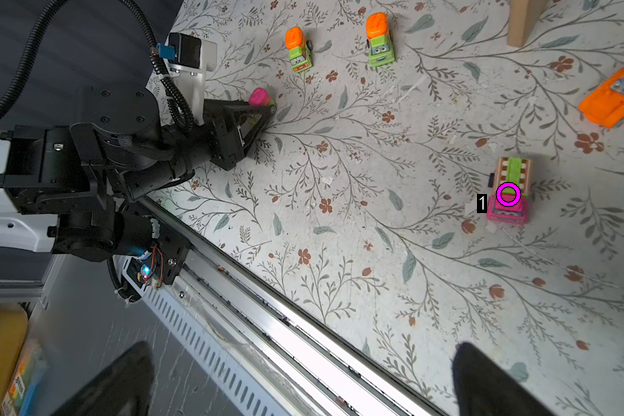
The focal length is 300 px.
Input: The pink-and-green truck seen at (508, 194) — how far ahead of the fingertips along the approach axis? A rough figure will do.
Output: 158 mm
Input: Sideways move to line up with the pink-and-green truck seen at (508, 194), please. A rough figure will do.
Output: right 174 mm
